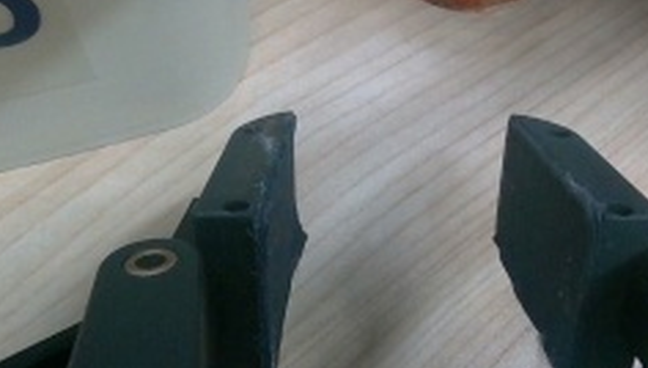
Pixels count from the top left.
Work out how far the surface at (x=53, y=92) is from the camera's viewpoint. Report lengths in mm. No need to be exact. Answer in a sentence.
It's 120 millimetres away.

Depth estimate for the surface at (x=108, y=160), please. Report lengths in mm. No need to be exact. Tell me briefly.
Depth: 143 millimetres.

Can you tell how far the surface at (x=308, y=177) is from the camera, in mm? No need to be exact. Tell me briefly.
144 millimetres.

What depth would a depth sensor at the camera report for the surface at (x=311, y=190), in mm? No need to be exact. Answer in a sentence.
That's 142 millimetres.

